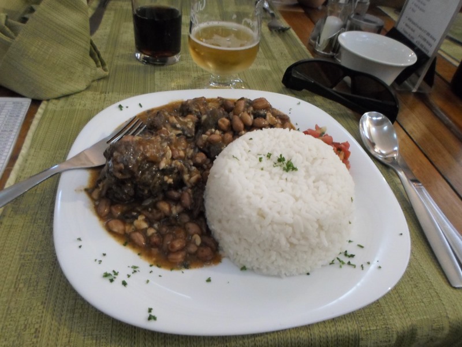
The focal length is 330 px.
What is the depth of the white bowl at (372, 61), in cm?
46.8
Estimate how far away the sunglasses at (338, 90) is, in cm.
42.5
